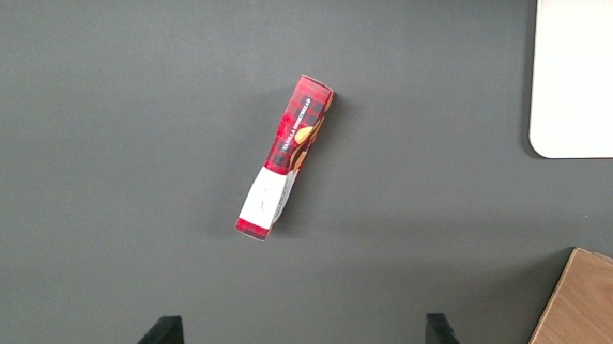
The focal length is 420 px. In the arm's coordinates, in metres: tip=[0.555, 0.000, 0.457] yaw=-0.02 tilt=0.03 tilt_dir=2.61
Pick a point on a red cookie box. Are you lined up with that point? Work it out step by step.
Red cookie box: at (286, 156)
Where the gripper would land: (331, 174)
Error right in the picture ≈ -0.052 m
Error up in the picture ≈ 0.036 m
Picture right, in the arm's axes = (cos(yaw), sin(yaw)) = (cos(-0.02), sin(-0.02)) = (1.000, -0.020)
Picture up, in the arm's axes = (-sin(yaw), cos(yaw)) = (0.020, 1.000)
Move = error right × picture right + error up × picture up = -0.052 × (1.000, -0.020) + 0.036 × (0.020, 1.000) = (-0.051, 0.037) m
New position = tip + move = (0.555, 0.000) + (-0.051, 0.037) = (0.504, 0.037) m
Length of the move = √((-0.051)² + 0.037²) = 0.063 m
Lined up (within 0.02 m)? 0.063 ≥ 0.02, so no
